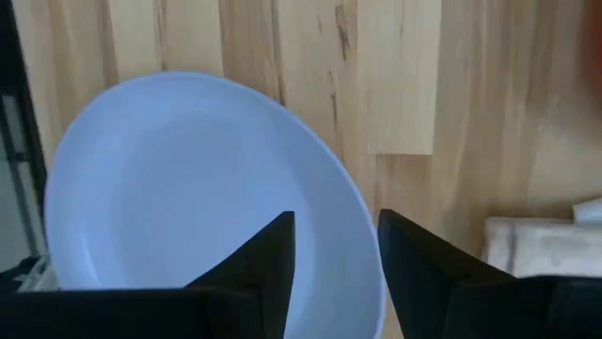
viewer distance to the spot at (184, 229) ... 23.8 centimetres
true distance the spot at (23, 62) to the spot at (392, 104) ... 30.4 centimetres
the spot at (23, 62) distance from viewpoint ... 25.5 centimetres
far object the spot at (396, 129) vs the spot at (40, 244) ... The spot at (40, 244)
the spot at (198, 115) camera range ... 20.4 centimetres
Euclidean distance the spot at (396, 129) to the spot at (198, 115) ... 12.8 centimetres
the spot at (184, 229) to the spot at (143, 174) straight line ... 5.2 centimetres
